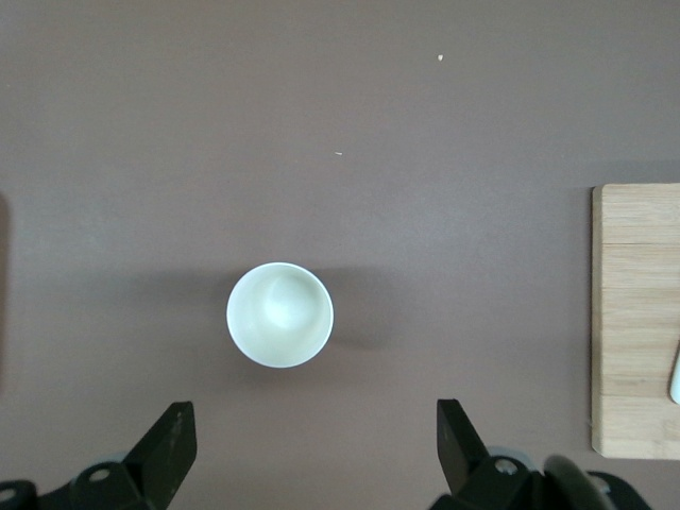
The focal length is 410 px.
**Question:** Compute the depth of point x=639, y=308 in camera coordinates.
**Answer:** 35.1 centimeters

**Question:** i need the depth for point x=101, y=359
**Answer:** 38.1 centimeters

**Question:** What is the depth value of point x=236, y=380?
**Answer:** 37.7 centimeters

